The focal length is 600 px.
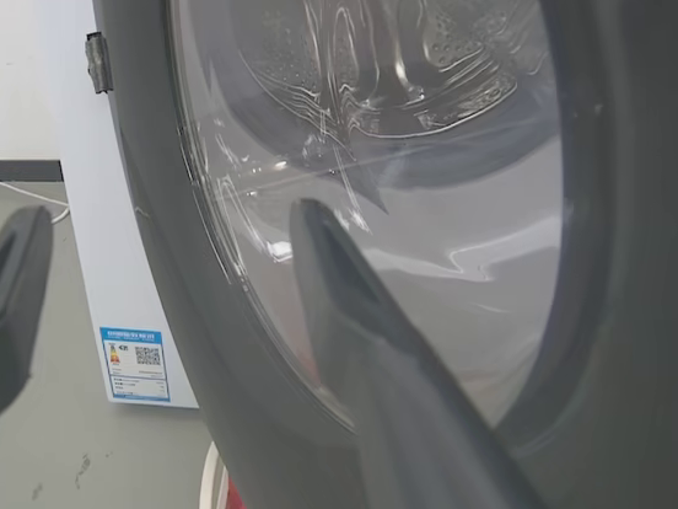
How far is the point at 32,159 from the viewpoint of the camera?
44.86 inches

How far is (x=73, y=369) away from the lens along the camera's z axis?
0.768 metres

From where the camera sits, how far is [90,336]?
81.8cm

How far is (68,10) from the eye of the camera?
41.9cm

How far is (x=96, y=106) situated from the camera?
18.42 inches

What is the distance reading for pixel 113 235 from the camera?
55.2cm

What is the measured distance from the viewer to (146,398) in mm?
689
